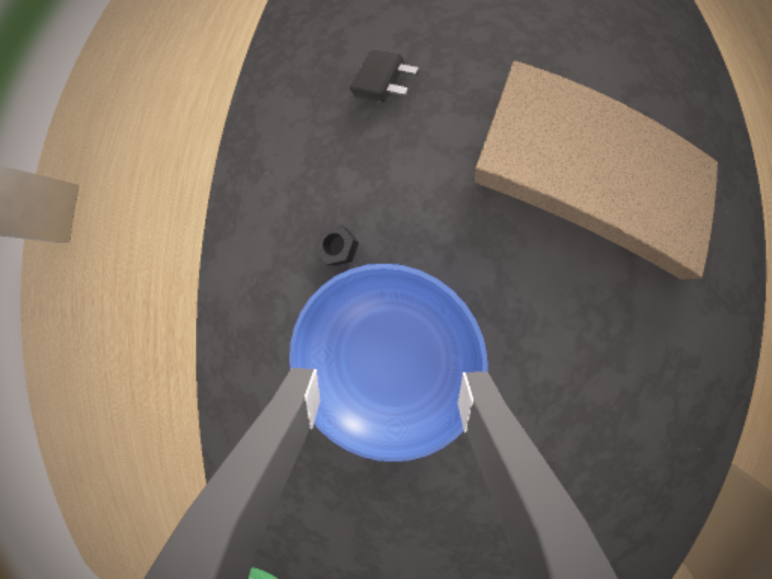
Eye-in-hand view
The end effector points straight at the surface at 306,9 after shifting 9.2cm left and 27.0cm up.
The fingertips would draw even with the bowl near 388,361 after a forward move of 8.6cm.
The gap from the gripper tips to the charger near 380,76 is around 22.3cm.
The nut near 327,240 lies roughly 13.6cm from the fingertips.
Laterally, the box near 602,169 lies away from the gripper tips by 13.4cm right.
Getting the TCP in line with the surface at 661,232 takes 17.4cm right and 5.9cm up.
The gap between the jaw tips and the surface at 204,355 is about 22.5cm.
